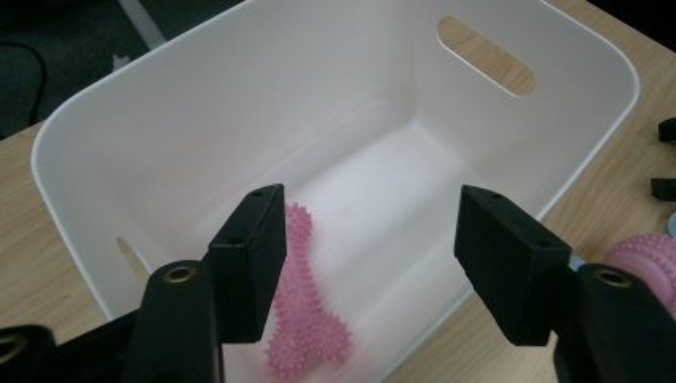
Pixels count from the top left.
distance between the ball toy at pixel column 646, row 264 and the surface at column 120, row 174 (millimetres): 341
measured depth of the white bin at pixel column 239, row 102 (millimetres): 238
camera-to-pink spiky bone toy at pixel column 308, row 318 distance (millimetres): 231
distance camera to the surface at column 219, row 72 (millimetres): 211
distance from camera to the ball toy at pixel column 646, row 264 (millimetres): 231
